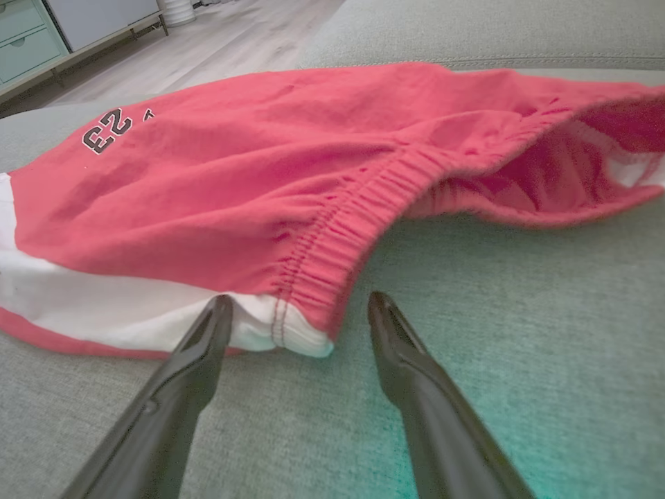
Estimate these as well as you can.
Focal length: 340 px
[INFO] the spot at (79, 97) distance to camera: 172.8 cm
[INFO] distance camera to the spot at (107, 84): 183.9 cm
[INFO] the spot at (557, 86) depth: 15.2 cm
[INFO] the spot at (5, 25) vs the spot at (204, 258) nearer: the spot at (204, 258)
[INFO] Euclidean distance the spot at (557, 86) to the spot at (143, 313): 18.7 cm
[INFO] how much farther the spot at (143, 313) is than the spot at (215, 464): 2.5 cm
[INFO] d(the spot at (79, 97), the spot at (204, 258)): 223.8 cm
